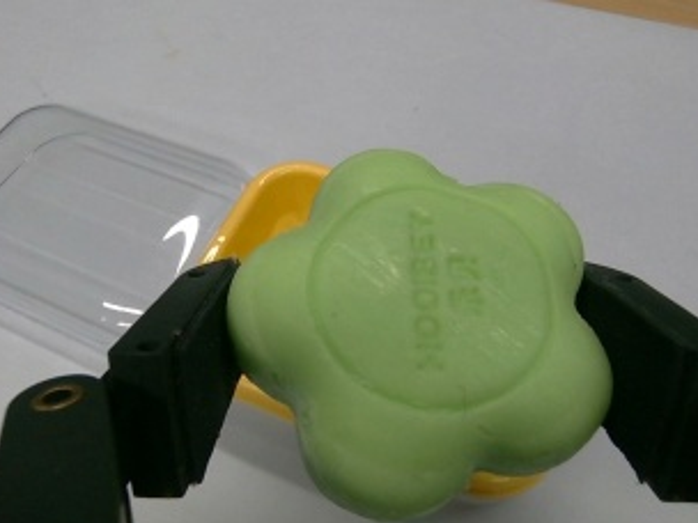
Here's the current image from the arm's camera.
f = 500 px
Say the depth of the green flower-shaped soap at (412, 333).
71 mm
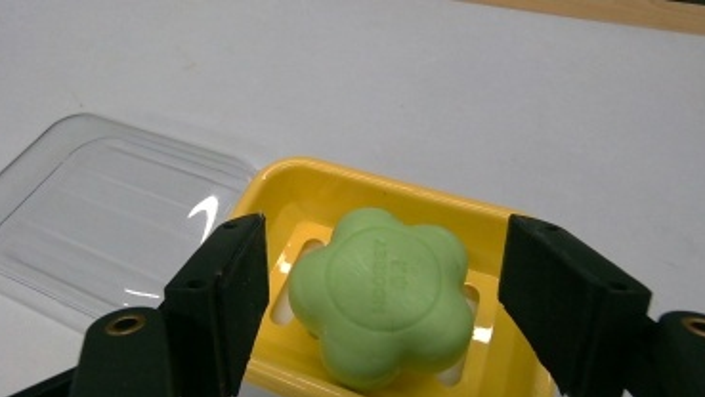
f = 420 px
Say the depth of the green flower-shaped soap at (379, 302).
134 mm
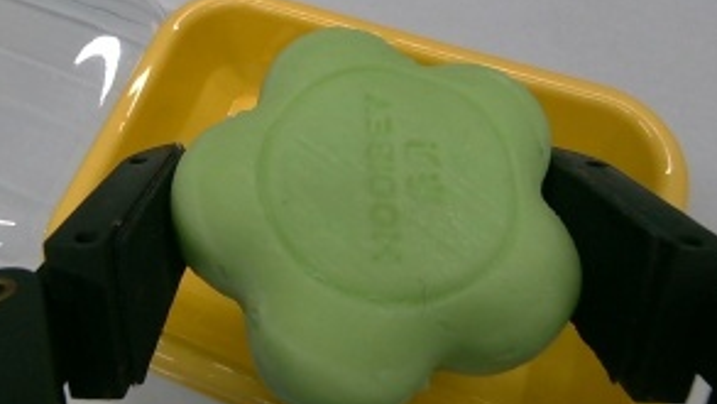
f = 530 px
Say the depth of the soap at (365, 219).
70 mm
